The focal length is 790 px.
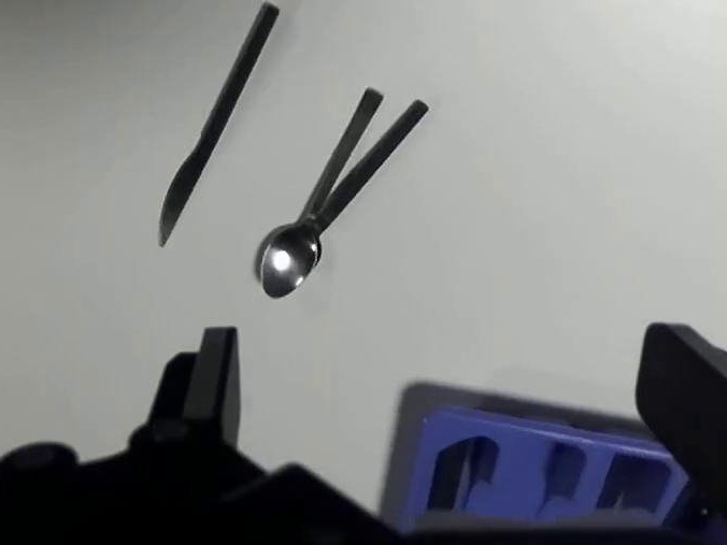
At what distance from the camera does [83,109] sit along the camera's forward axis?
1.929 feet

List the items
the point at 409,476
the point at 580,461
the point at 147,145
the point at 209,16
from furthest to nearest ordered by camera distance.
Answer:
the point at 409,476, the point at 580,461, the point at 147,145, the point at 209,16

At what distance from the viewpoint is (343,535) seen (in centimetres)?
8.7

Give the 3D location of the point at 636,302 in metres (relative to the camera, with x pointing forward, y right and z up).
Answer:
(0.613, 0.205, -0.023)

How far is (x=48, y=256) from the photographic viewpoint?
0.66 metres

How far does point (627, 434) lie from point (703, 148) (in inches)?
9.78

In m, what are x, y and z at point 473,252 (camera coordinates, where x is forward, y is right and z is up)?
(0.608, 0.083, 0.016)

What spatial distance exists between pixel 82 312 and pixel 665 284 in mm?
478

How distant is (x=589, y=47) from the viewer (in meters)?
0.53

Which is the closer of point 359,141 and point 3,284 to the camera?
point 359,141

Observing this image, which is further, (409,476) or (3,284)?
(409,476)

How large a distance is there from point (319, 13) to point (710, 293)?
0.35 m

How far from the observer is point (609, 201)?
577 mm

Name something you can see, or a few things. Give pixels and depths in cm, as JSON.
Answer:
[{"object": "blue cutlery tray", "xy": [530, 428], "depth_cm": 62.2}, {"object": "knife", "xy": [218, 116], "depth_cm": 57.4}, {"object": "spoon", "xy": [290, 258], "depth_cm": 62.3}]

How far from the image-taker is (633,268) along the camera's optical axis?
600mm

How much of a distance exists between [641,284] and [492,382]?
0.14 metres

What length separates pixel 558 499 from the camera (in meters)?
0.69

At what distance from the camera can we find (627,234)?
1.929 feet
